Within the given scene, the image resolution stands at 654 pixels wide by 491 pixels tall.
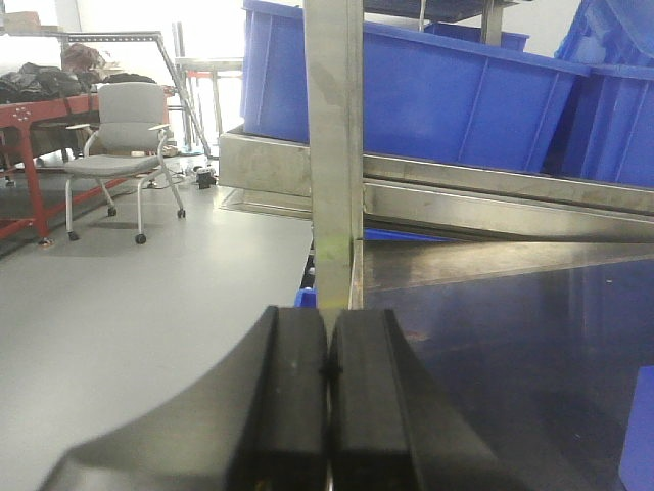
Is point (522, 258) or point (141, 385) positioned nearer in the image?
point (522, 258)

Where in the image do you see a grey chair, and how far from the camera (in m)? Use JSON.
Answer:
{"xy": [124, 143], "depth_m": 2.705}

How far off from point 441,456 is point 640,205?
2.319 feet

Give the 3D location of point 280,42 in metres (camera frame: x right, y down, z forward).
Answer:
(-0.041, -0.229, 0.642)

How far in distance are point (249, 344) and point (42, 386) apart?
1657 millimetres

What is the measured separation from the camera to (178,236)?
8.525ft

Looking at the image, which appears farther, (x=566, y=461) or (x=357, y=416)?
(x=566, y=461)

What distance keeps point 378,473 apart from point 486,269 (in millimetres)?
507

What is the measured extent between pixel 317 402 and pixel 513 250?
1.834 feet

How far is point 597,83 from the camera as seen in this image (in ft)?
2.214

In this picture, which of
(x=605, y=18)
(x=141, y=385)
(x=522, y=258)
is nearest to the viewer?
(x=522, y=258)

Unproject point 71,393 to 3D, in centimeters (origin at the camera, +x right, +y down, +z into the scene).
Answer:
(-69.0, 48.6, 145.8)

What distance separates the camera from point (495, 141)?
28.18 inches

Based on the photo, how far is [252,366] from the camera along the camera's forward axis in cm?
9.0

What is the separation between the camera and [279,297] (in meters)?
1.964

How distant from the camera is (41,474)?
1.217 metres

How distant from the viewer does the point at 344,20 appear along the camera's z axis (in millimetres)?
547

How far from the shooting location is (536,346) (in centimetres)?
40.3
